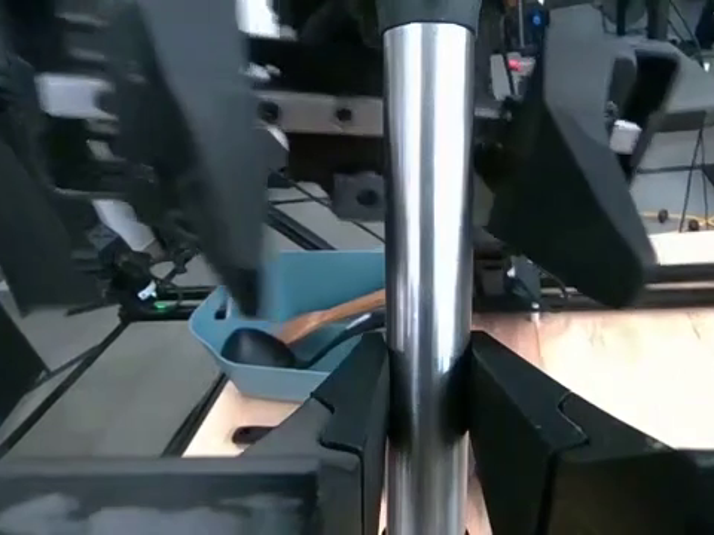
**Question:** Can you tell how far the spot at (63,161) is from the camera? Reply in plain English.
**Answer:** In camera coordinates, the spot at (63,161) has a depth of 13.9 cm.

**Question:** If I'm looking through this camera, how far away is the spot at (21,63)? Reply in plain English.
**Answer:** The picture puts the spot at (21,63) at a depth of 12.2 cm.

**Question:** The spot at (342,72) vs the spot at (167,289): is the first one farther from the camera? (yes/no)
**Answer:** No.

